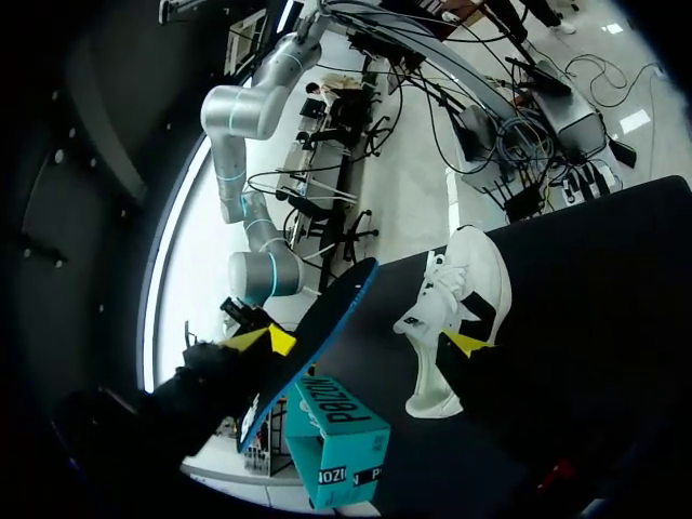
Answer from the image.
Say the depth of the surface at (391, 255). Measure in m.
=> 2.051 meters.
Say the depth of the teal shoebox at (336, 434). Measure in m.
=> 0.350 meters.
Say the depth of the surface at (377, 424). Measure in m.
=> 0.408 meters.
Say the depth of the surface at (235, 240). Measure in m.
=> 2.989 meters.
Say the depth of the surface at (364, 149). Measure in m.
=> 3.217 meters.
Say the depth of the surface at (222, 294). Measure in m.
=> 2.799 meters.
